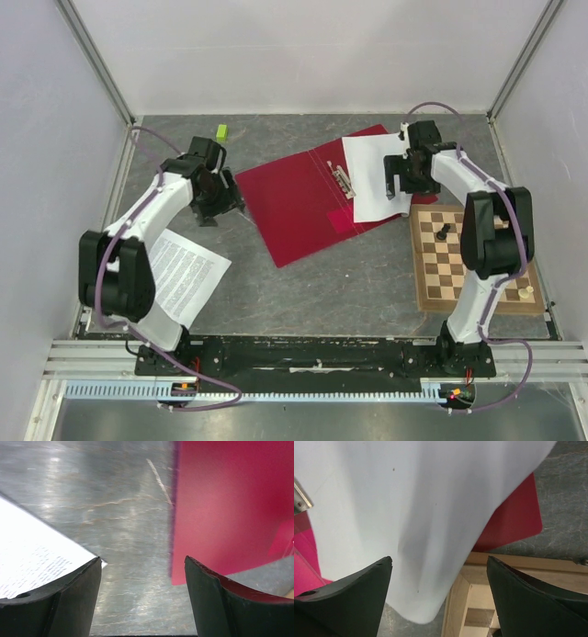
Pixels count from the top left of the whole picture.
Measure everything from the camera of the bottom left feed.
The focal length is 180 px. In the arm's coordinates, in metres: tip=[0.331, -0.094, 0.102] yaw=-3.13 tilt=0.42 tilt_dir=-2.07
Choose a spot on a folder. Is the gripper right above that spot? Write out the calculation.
Folder: pixel (234, 502)
Where the gripper would land: (128, 520)
Offset right in the image ~ 0.151 m
Offset up in the image ~ 0.012 m
Image right, in the arm's axes = (cos(yaw), sin(yaw)) = (cos(-3.13), sin(-3.13)) = (-1.000, -0.012)
Image up, in the arm's axes = (-sin(yaw), cos(yaw)) = (0.012, -1.000)
Move = offset right * image right + offset up * image up = 0.151 * (-1.000, -0.012) + 0.012 * (0.012, -1.000) = (-0.151, -0.014) m
New position = tip + move = (0.331, -0.094) + (-0.151, -0.014) = (0.180, -0.108) m
Distance to move = sqrt((-0.151)**2 + (-0.014)**2) = 0.152 m
Lined up (within 0.02 m)? 0.152 >= 0.02, so no
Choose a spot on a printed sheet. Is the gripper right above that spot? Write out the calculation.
Printed sheet: pixel (10, 547)
Where the gripper would land: (128, 520)
Offset right in the image ~ -0.141 m
Offset up in the image ~ -0.020 m
Image right, in the arm's axes = (cos(yaw), sin(yaw)) = (cos(-3.13), sin(-3.13)) = (-1.000, -0.012)
Image up, in the arm's axes = (-sin(yaw), cos(yaw)) = (0.012, -1.000)
Move = offset right * image right + offset up * image up = -0.141 * (-1.000, -0.012) + (-0.020) * (0.012, -1.000) = (0.141, 0.022) m
New position = tip + move = (0.331, -0.094) + (0.141, 0.022) = (0.472, -0.072) m
Distance to move = sqrt(0.141**2 + 0.022**2) = 0.143 m
Lined up (within 0.02 m)? 0.143 >= 0.02, so no
